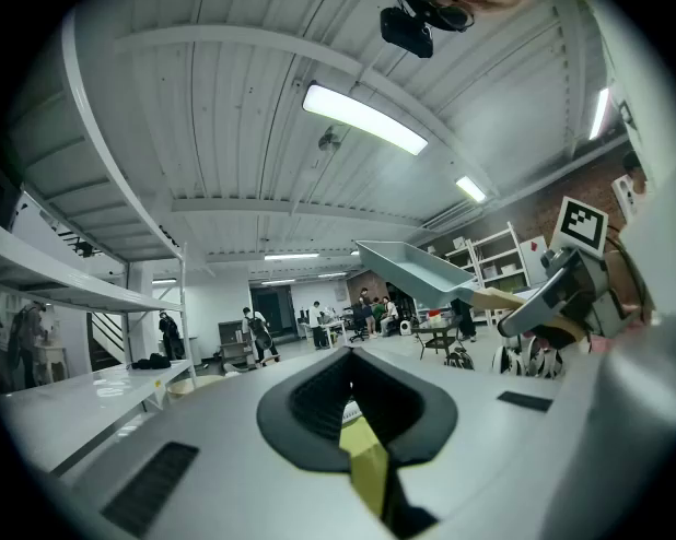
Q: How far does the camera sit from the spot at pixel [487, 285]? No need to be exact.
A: ~295 centimeters.
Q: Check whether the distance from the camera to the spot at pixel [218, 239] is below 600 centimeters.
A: Yes.
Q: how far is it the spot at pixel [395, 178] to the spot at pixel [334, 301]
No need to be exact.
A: ~442 centimeters.
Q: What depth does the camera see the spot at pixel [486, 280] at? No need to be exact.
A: ~281 centimeters.
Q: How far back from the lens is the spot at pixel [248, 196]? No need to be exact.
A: ~206 centimeters.
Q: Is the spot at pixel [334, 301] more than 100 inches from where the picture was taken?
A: Yes.
